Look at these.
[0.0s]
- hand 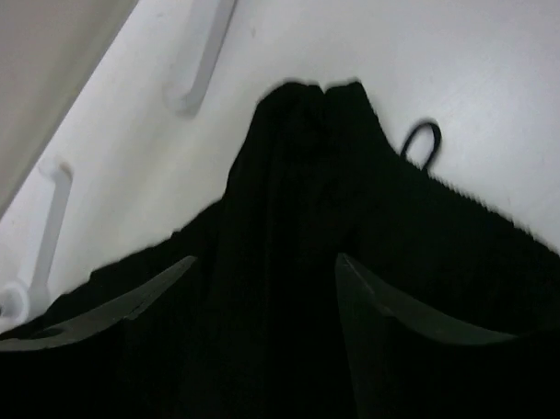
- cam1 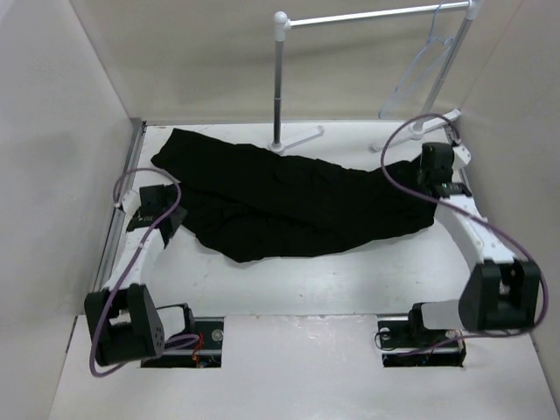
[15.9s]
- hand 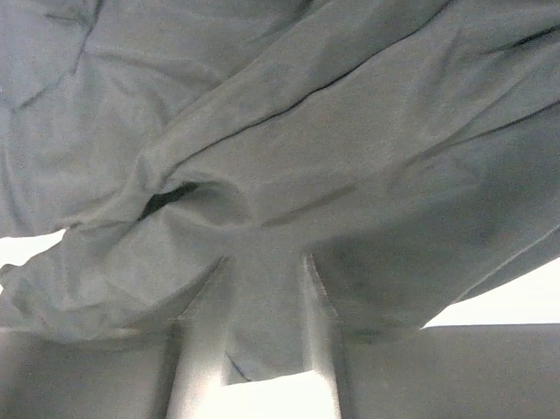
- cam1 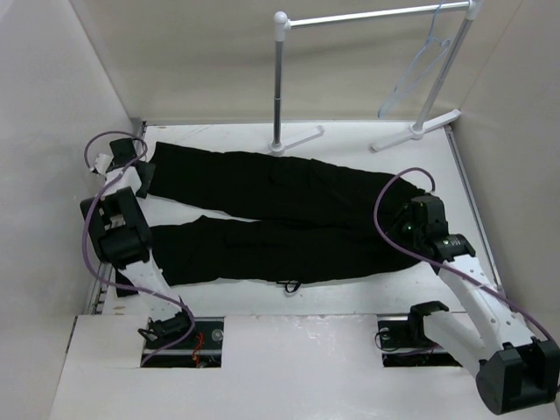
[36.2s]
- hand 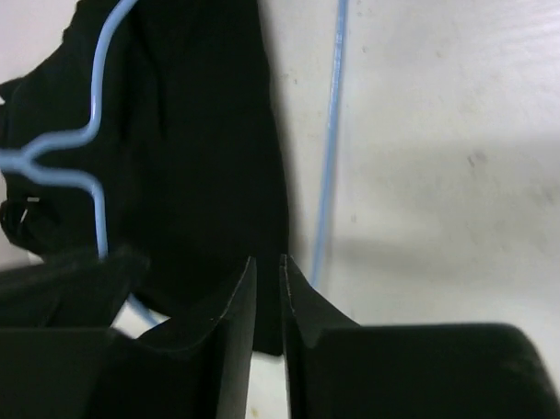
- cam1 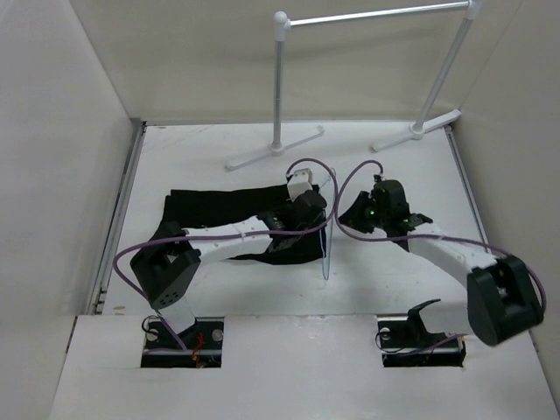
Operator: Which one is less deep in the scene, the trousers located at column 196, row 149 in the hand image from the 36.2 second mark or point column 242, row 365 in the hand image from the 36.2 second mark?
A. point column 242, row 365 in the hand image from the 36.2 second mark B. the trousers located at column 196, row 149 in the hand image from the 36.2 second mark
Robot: A
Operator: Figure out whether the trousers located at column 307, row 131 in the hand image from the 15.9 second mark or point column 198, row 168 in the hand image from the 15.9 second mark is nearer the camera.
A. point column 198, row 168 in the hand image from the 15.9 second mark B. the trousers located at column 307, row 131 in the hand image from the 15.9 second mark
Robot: B
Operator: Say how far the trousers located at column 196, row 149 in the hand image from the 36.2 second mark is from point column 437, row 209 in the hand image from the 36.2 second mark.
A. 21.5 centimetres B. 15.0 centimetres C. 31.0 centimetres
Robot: B
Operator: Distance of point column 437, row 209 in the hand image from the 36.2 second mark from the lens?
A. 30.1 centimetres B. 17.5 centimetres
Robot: B
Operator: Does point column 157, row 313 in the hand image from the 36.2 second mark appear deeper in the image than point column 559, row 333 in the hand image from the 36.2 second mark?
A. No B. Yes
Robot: B
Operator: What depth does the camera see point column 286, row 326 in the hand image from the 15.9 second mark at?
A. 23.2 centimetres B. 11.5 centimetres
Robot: A
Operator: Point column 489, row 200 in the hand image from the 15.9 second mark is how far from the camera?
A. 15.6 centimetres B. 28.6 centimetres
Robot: A
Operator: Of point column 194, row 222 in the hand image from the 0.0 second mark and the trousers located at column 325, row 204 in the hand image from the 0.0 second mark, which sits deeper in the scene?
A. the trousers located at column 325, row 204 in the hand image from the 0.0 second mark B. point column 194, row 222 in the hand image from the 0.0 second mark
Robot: B
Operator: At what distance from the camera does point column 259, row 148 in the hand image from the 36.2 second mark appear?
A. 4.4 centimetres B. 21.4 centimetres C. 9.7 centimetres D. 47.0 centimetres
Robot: B
